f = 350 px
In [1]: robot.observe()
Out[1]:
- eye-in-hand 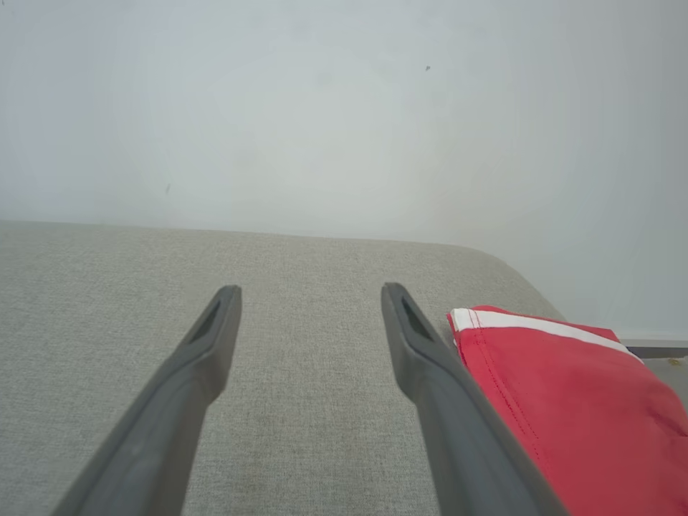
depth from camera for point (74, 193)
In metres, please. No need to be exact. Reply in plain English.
From where the picture was taken, point (74, 193) is about 0.53 m away.
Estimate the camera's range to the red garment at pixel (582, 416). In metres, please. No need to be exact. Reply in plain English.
The range from the camera to the red garment at pixel (582, 416) is 0.20 m.
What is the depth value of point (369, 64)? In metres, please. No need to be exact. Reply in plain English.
Looking through the camera, point (369, 64) is about 0.50 m away.
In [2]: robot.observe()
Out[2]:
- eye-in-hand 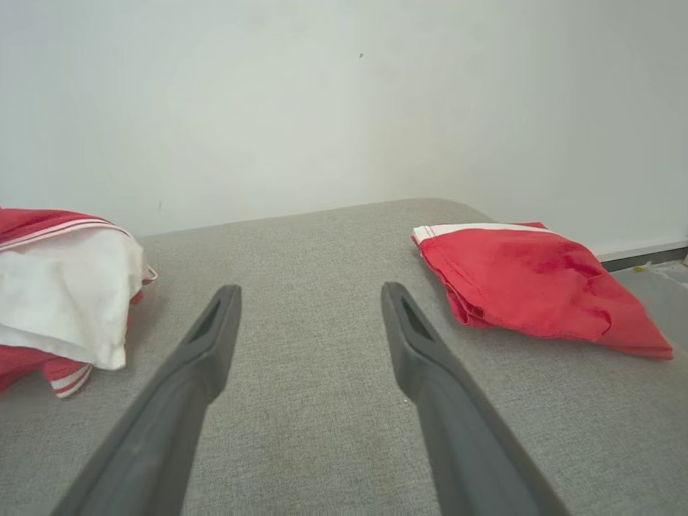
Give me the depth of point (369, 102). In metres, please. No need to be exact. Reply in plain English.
From where the picture was taken, point (369, 102) is about 0.62 m away.
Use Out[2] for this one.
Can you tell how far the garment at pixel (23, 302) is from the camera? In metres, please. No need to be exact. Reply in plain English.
Relative to the camera, the garment at pixel (23, 302) sits at a depth of 0.21 m.
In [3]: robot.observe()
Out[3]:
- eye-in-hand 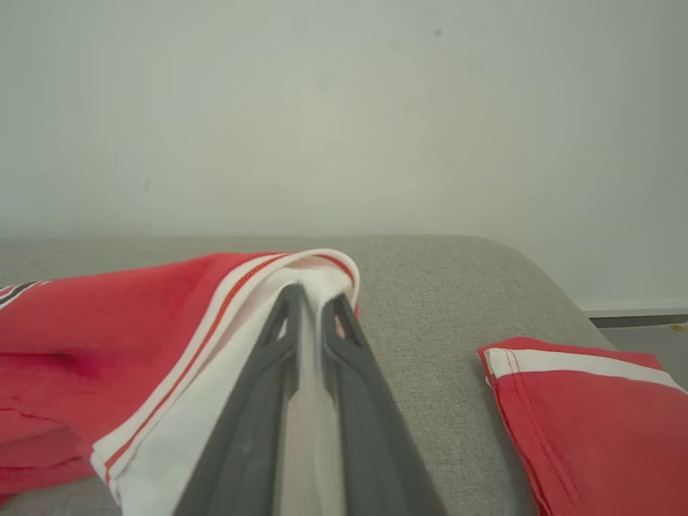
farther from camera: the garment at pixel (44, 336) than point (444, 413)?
No.
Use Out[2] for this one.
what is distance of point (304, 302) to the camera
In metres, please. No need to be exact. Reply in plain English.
The distance between the camera and point (304, 302) comes out to 0.30 m.
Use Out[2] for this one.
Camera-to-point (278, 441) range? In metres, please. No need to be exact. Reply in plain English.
Looking through the camera, point (278, 441) is about 0.20 m away.
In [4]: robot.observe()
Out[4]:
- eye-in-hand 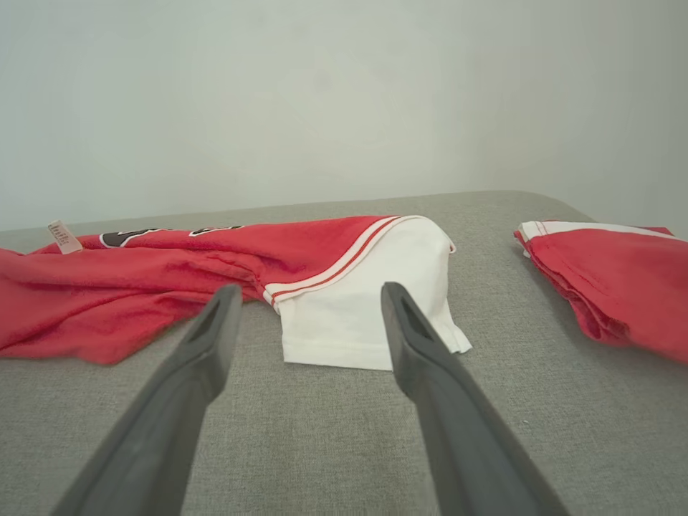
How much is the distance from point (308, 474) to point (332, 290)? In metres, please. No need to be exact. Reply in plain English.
In the real scene, point (308, 474) and point (332, 290) are separated by 0.12 m, point to point.
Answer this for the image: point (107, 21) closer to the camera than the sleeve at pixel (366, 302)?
No.
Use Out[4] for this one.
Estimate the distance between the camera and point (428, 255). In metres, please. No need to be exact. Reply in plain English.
The distance from the camera to point (428, 255) is 0.24 m.
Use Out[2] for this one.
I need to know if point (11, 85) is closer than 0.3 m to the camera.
No.
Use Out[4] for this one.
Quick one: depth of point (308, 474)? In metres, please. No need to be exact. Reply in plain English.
Seen from the camera, point (308, 474) lies at a depth of 0.17 m.
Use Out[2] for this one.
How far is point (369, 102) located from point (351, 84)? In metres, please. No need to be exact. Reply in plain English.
distance from point (369, 102) to point (351, 84) is roughly 0.04 m
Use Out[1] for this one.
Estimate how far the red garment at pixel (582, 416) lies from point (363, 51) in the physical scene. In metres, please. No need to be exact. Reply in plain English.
The real-world distance between point (363, 51) and the red garment at pixel (582, 416) is approximately 0.48 m.
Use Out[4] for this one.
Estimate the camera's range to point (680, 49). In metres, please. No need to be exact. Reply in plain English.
The distance between the camera and point (680, 49) comes out to 0.58 m.
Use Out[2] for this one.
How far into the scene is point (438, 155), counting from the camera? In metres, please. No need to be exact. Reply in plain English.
Along the camera's viewing axis, point (438, 155) is 0.69 m out.
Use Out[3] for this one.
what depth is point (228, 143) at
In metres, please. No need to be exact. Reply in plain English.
The range from the camera to point (228, 143) is 0.47 m.
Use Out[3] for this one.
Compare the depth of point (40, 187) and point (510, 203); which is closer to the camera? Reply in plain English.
Out of point (40, 187) and point (510, 203), closest to the camera is point (40, 187).
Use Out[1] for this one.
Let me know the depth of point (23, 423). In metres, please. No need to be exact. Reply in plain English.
The distance between the lens and point (23, 423) is 0.18 m.
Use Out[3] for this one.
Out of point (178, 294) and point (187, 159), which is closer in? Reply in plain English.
Measured from the camera, the closer of point (178, 294) and point (187, 159) is point (178, 294).
